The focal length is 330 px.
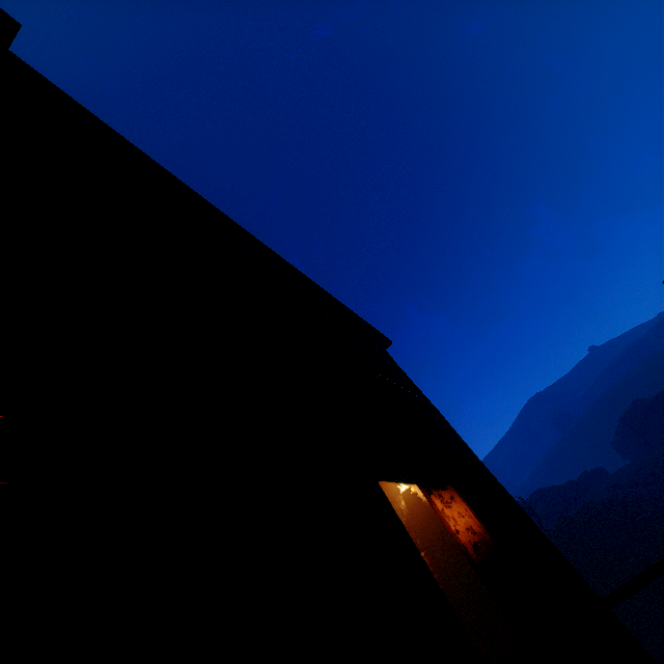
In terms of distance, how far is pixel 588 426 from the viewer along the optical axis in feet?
217

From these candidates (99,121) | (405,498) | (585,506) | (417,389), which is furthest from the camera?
(585,506)

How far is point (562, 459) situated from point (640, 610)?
210 ft

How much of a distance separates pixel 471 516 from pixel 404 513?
382 cm

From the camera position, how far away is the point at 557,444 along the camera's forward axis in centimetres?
7388

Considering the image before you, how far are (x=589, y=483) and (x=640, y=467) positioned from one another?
7.01 metres

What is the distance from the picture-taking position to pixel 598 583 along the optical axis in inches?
733

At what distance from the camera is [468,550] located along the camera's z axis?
3.01m

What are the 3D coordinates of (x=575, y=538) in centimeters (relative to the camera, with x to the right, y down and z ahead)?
(1719, 1462, 2345)

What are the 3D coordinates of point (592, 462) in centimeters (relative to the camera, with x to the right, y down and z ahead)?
(4937, 2463, 6281)

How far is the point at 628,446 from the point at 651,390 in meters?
19.6

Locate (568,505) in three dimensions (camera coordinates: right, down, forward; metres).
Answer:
(26.59, 19.58, 37.41)

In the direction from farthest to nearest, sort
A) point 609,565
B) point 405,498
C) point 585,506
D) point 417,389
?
point 585,506, point 609,565, point 417,389, point 405,498

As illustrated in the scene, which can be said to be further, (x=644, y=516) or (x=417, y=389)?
(x=644, y=516)

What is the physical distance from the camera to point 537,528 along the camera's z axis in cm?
518

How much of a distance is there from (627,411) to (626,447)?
5.39 metres

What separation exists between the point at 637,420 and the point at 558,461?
1303 inches

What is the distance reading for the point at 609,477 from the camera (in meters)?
37.6

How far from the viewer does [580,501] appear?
36.5m

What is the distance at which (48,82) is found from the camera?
10.8 ft

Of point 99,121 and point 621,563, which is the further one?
point 621,563

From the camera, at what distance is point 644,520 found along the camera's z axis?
23.4 m
